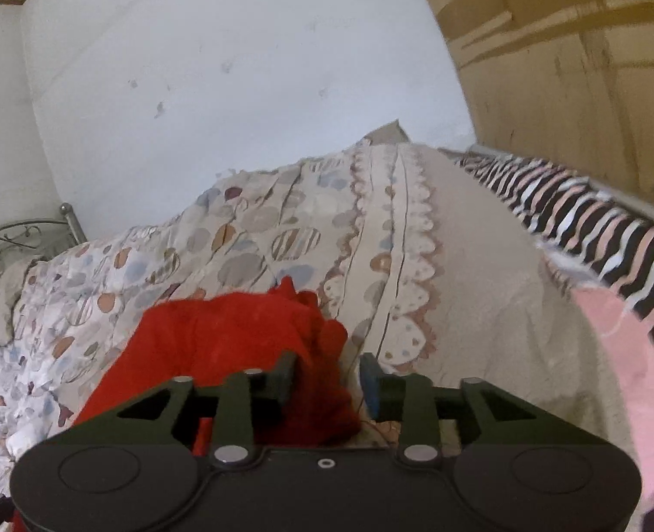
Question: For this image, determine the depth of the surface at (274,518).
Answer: Its depth is about 37 mm.

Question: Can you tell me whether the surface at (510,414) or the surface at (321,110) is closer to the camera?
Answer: That's the surface at (510,414).

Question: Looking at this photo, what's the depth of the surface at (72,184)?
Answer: I'd say 1452 mm.

